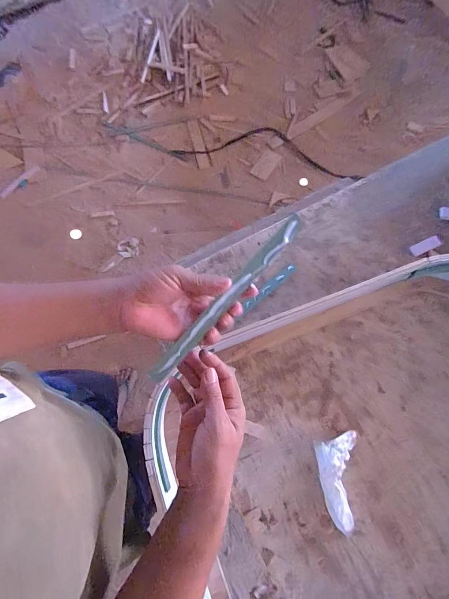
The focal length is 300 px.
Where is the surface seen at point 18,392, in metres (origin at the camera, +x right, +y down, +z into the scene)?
(-0.213, 0.096, 0.311)

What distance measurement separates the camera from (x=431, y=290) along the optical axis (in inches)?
23.44

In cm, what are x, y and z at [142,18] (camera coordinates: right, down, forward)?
(-44.9, -154.4, 164.9)

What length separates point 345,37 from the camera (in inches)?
67.56

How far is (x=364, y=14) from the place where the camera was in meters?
1.72

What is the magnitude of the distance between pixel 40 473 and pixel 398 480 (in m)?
0.55

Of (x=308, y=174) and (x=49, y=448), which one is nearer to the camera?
(x=49, y=448)

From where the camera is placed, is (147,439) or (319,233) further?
(319,233)

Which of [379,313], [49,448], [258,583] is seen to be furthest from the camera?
[258,583]

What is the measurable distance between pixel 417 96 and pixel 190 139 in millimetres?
1256

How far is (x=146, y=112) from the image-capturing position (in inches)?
63.60

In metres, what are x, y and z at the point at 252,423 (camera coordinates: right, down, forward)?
(0.050, 0.224, 0.541)

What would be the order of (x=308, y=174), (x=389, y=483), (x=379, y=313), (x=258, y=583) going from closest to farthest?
(x=389, y=483)
(x=379, y=313)
(x=258, y=583)
(x=308, y=174)

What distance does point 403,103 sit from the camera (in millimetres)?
1623

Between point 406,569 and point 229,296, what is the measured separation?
53.8 centimetres

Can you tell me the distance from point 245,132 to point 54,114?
101.6 cm

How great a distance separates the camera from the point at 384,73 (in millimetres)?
1672

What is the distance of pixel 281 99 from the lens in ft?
5.33

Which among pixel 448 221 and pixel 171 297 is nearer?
pixel 171 297

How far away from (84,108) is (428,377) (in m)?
1.92

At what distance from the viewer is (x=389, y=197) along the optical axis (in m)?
0.66

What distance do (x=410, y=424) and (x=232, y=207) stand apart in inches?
51.32

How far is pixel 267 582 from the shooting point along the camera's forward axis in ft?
3.49
